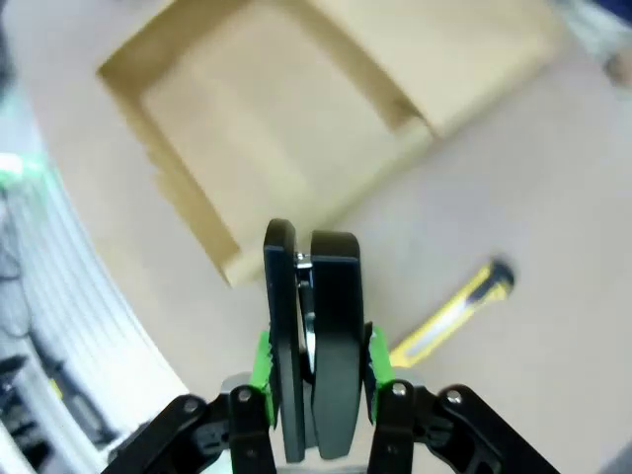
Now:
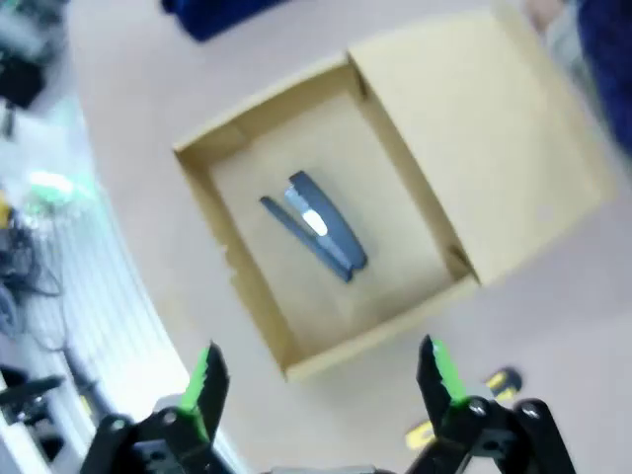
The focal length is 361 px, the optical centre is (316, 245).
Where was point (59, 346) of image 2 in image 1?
[25, 330]
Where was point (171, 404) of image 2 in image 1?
on the gripper
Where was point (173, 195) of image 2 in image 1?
[106, 127]
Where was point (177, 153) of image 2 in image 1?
[99, 71]
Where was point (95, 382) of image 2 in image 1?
[63, 361]
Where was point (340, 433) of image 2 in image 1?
hidden
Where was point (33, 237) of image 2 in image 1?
out of view
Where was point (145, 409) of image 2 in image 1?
[116, 382]
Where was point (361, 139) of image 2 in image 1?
[289, 34]
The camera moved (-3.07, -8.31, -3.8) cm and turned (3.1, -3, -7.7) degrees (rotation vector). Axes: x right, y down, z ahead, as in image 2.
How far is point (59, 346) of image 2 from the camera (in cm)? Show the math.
In image 1: (25, 330)
Lens distortion: too large to triangulate
Depth by eye ≈ 57.6 cm
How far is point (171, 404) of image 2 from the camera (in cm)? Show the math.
In image 1: it moves with the camera, so can't triangulate
Depth by eye ≈ 10.6 cm
